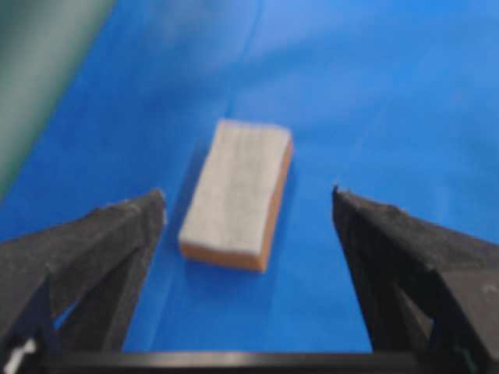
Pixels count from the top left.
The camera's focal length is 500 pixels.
Operator: Is the width of the sponge above 3 centimetres?
Robot: Yes
Operator: How far away does the sponge sit from the point where this was shot (centimetres)? Tell me briefly.
Robot: Its depth is about 33.4 centimetres.
